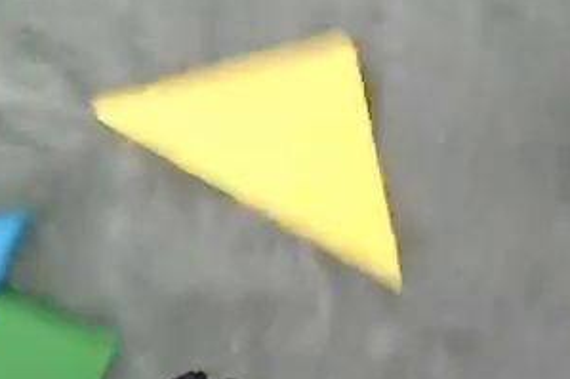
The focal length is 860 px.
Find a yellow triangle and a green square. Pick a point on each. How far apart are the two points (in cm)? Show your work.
Yellow triangle: pixel (269, 126), depth ≈ 23.4 cm
Green square: pixel (35, 364), depth ≈ 23.8 cm
Gap across the image ≈ 9.1 cm
Depth gap = 23.8 - 23.4 = 0.4 cm
Straight-line distance = √(gap across the image² + depth gap²) = √(9.1² + 0.4²) = 9.1 cm
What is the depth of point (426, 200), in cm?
24.7
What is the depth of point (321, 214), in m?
0.244
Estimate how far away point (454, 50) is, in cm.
23.4
